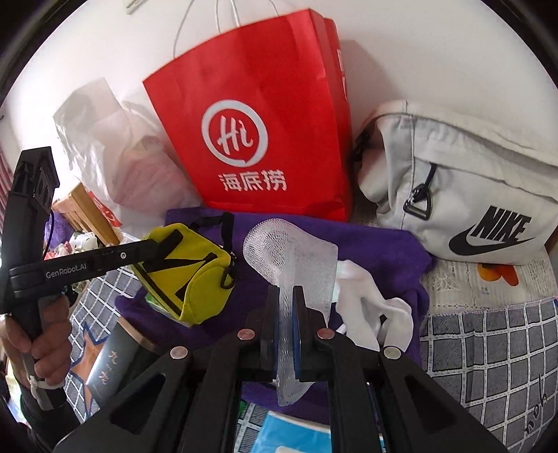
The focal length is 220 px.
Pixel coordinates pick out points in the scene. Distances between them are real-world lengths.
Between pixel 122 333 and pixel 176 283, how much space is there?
117 millimetres

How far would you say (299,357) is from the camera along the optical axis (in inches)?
2.64

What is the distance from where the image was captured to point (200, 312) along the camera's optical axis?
0.528 feet

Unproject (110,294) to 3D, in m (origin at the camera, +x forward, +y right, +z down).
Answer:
(0.307, -0.340, 0.113)

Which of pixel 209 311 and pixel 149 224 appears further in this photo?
pixel 149 224

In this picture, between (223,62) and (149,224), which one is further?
(149,224)

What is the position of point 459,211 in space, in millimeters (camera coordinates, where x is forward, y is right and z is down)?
(171, 186, -27)

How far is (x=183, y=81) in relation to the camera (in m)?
0.176

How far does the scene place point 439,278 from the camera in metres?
0.208

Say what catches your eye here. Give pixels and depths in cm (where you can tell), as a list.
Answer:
- dark booklet (114, 362)
- grey Nike bag (463, 194): 16.1 cm
- white sock (369, 306): 15.6 cm
- white foam net sleeve (289, 251)

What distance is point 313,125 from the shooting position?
0.187 metres

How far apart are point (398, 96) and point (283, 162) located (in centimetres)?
19.8

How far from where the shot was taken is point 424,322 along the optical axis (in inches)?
7.07

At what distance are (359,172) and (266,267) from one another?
191mm

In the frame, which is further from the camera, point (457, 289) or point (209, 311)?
point (457, 289)

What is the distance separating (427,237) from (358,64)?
0.242 metres

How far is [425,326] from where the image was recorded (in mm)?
176

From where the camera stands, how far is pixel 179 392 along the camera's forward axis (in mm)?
46
